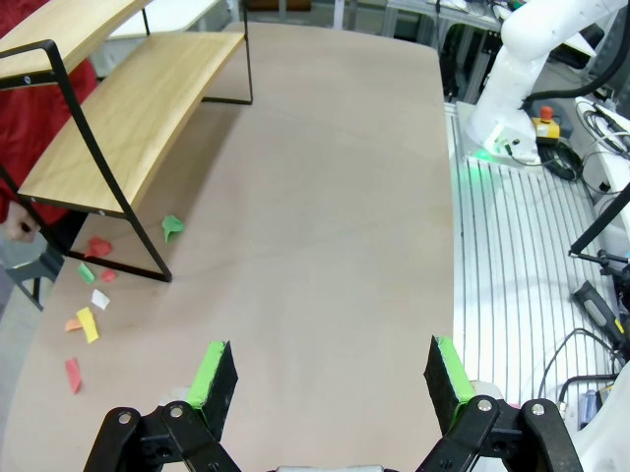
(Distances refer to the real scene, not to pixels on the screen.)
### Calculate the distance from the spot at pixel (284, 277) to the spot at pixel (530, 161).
Roughly 756 millimetres

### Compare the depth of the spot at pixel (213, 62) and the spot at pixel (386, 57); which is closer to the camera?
The spot at pixel (213, 62)

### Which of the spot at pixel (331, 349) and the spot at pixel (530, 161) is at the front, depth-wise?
The spot at pixel (331, 349)

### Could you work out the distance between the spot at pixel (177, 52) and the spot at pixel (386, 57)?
Roughly 531 millimetres

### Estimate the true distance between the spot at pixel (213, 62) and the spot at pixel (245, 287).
Roughly 345 millimetres

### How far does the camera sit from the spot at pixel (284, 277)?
Roughly 484 millimetres

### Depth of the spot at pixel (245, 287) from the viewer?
Roughly 472 millimetres

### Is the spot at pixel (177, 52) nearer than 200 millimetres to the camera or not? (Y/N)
N

